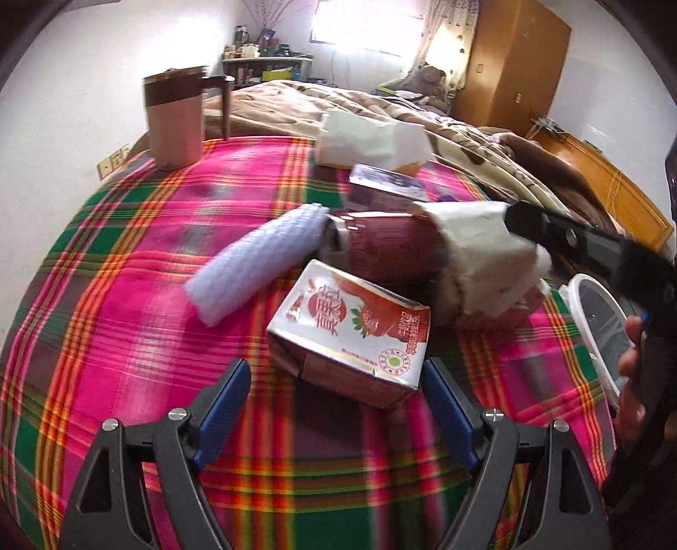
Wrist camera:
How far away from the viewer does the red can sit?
14.6 cm

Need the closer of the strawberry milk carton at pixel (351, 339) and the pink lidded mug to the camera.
The strawberry milk carton

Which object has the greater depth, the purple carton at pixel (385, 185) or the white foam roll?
The purple carton

